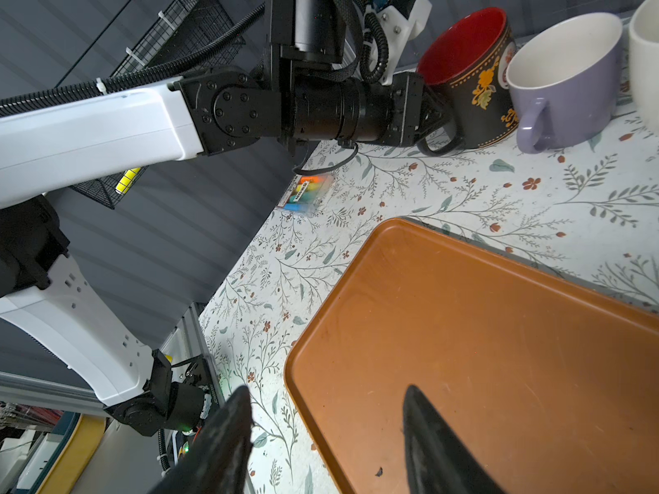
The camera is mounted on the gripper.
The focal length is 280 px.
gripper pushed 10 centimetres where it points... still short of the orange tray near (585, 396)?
No
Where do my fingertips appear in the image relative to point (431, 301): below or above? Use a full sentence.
In the image, the fingertips are below point (431, 301).
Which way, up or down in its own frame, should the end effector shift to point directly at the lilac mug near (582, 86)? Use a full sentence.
In the gripper's frame, the vertical direction toward the lilac mug near (582, 86) is up.
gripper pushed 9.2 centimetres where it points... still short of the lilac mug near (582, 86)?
Yes
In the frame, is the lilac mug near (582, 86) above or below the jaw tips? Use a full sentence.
The lilac mug near (582, 86) appears above the jaw tips in the frame.
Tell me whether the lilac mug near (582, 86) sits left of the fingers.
No
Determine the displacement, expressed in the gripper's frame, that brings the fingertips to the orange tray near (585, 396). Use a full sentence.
In the end effector's frame, the offset from the fingertips to the orange tray near (585, 396) is 19.0 centimetres right, 9.8 centimetres down and 6.9 centimetres forward.
